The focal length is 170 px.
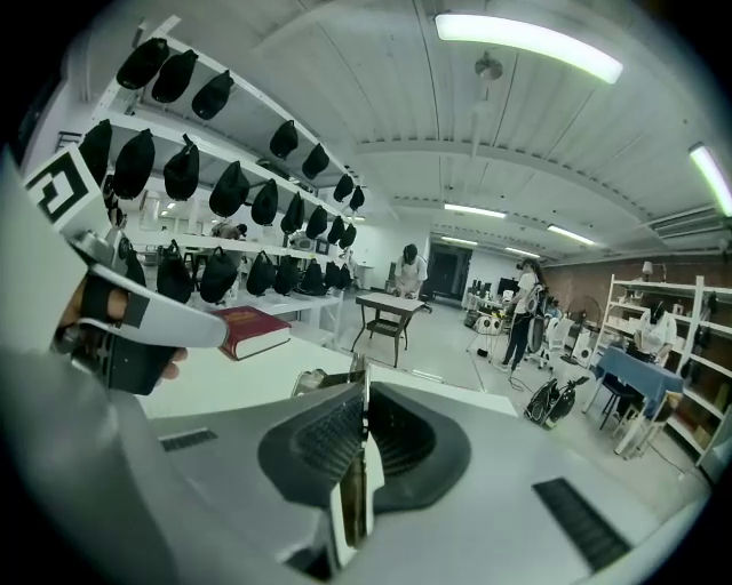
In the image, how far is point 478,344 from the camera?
2.807 meters

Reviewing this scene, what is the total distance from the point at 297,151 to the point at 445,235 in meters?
4.265

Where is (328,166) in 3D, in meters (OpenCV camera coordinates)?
(-0.359, -1.141, 1.271)

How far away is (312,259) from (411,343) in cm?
188.5

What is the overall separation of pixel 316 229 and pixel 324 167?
0.454 m

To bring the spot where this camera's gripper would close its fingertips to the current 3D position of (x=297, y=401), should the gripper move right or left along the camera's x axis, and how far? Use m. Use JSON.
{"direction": "left", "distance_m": 0.028}

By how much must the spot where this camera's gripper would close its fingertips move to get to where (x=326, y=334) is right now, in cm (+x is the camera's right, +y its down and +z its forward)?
(-49.1, 37.3, 181.4)

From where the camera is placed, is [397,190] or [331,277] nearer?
[331,277]

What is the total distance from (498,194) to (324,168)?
334.2 cm

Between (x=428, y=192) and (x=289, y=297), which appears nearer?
(x=289, y=297)

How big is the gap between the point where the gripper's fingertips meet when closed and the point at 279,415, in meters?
0.056

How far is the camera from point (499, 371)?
1.890 m

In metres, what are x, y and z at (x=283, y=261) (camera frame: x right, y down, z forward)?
(-0.550, -0.228, 1.012)

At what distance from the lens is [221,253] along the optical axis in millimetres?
634

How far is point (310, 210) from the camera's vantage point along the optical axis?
1291 millimetres

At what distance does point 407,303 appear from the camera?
200.1 centimetres

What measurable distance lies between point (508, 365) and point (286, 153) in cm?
333.7

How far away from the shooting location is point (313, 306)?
1.477m

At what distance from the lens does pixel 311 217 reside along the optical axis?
1.172 metres

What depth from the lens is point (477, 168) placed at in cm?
207.2

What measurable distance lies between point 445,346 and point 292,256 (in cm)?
248.6

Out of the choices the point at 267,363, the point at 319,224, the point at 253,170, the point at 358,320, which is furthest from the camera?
the point at 358,320

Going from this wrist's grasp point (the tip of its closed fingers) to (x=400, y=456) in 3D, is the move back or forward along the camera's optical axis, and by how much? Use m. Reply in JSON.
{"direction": "back", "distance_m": 0.037}

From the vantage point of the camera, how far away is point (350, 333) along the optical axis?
99.28 inches

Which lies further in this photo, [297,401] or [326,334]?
[326,334]

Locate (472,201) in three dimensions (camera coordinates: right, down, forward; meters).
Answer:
(2.249, -2.093, 3.172)

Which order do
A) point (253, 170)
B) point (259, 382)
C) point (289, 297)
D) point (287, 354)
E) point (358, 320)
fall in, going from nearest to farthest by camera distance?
point (259, 382), point (287, 354), point (253, 170), point (289, 297), point (358, 320)
